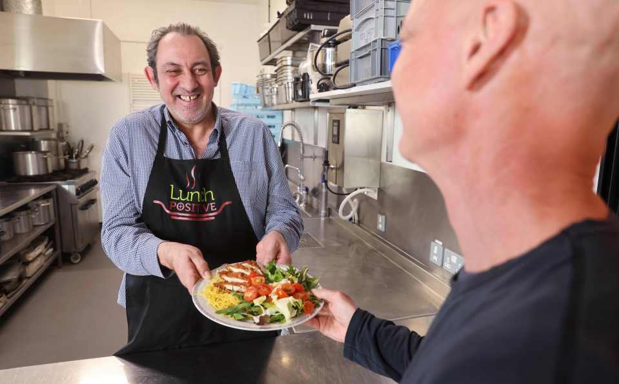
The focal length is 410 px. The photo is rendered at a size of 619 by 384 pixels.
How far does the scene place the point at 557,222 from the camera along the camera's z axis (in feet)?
1.25

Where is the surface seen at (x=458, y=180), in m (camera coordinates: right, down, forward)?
(0.16, -0.01, 0.44)

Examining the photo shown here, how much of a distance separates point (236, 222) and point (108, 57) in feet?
11.4

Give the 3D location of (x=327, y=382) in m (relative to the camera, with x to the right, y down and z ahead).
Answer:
(0.05, 0.53, 1.16)

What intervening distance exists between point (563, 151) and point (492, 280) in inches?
5.4

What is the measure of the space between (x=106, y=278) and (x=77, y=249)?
61cm

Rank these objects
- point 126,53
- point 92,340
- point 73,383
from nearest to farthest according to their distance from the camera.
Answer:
1. point 73,383
2. point 92,340
3. point 126,53

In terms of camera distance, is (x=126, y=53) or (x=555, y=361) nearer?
(x=555, y=361)

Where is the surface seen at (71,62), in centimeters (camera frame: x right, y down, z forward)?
(-225, -122, 392)

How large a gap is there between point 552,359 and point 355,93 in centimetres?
169

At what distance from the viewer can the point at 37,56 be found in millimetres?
3826

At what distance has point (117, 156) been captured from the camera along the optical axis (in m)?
1.53

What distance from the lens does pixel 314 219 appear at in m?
3.19

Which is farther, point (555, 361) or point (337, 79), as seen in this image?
point (337, 79)

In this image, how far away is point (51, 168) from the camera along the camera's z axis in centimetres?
455

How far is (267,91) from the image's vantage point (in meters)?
4.14

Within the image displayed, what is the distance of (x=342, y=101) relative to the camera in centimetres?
240

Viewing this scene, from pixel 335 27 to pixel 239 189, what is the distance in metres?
1.57

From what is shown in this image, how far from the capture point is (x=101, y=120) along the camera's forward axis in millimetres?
5535

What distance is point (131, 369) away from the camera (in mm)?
1187

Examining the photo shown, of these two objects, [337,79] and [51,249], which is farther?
[51,249]

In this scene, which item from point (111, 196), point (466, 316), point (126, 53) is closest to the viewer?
point (466, 316)

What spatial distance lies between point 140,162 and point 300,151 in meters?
2.46
